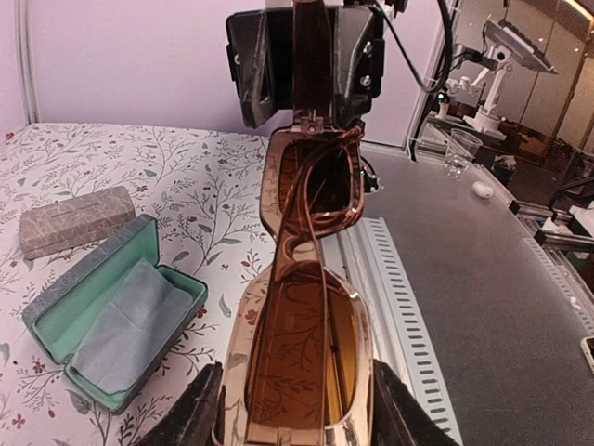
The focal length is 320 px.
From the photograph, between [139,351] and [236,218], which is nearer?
[139,351]

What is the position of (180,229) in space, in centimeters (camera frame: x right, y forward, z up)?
(-15.0, 39.8, -1.4)

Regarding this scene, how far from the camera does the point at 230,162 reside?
0.57m

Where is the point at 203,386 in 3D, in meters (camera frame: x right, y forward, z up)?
(-0.025, 0.078, -0.047)

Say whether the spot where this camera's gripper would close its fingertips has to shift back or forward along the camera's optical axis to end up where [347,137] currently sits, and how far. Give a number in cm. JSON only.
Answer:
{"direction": "forward", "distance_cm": 5.5}

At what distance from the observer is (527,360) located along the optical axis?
29.4 cm

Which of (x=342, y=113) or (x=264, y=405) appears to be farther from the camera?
(x=342, y=113)

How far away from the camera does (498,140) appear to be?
112.1cm

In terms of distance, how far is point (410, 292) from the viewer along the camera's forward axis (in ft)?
1.21

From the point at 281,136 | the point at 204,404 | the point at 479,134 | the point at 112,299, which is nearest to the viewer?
the point at 204,404

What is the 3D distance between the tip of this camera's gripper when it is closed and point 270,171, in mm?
96

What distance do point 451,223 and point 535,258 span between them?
19.6 centimetres

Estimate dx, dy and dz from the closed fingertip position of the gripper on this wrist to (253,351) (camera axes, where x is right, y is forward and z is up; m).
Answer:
(-0.013, 0.003, 0.009)

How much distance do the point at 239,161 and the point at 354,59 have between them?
0.46 m

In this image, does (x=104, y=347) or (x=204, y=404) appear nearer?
(x=204, y=404)

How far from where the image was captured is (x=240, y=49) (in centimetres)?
14.0

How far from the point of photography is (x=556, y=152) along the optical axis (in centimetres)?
381.0

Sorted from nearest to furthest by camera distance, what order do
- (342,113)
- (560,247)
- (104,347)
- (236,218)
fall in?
(342,113) < (104,347) < (236,218) < (560,247)

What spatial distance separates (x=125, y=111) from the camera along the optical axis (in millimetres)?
672

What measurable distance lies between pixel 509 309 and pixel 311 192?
39.6 cm

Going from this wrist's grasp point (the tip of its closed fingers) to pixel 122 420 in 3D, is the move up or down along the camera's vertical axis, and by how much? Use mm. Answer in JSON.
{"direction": "down", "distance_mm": 113}

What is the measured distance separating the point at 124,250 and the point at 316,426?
0.808 ft

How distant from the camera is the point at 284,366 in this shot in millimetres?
92

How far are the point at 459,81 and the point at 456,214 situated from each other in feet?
2.60

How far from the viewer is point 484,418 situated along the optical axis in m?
0.23

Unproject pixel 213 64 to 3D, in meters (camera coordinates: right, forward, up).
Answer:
(-0.177, 0.627, 0.339)

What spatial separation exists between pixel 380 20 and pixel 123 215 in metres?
0.35
